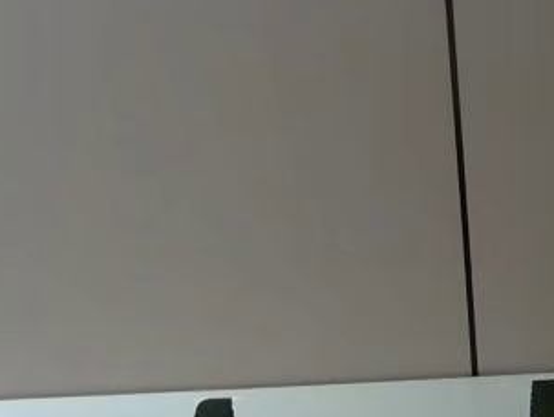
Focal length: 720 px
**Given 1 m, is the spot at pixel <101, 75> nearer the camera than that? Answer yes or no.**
yes

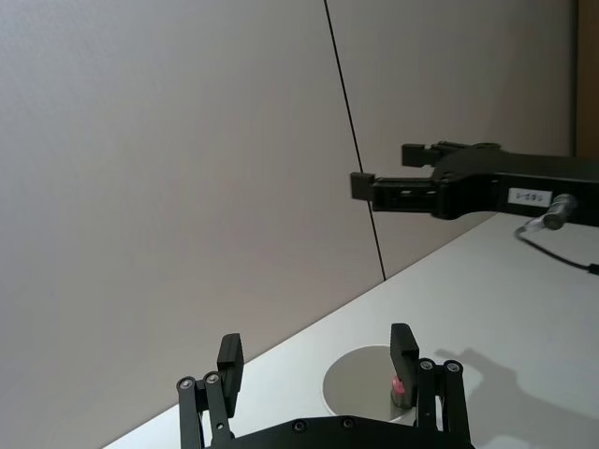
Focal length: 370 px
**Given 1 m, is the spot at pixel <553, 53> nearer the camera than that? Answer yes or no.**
yes

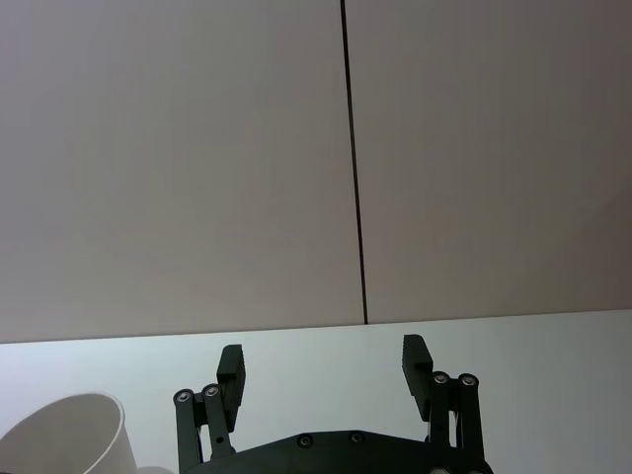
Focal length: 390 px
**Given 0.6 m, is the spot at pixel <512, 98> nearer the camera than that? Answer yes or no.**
yes

